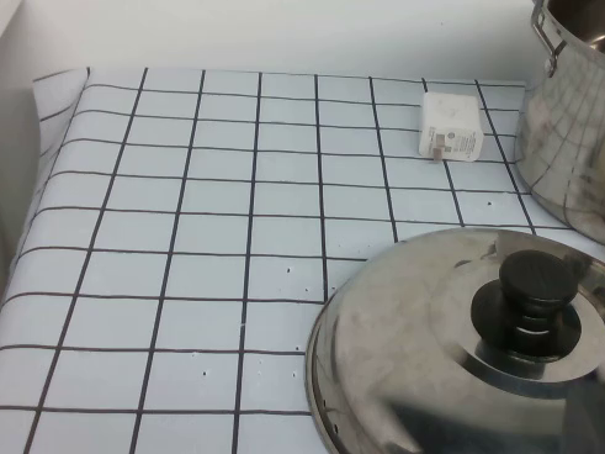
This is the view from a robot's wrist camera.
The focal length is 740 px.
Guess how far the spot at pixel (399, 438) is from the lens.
12.8 in.
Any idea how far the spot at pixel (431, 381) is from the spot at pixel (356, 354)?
1.9 in.
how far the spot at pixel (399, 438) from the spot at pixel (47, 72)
20.1 in.
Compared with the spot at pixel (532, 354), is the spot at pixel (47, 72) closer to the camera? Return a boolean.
False
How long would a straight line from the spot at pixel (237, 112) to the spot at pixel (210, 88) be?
1.9 in.
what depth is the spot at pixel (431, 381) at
13.4 in.
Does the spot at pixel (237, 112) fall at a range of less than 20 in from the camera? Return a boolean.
False
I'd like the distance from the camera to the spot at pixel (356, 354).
14.8 in.
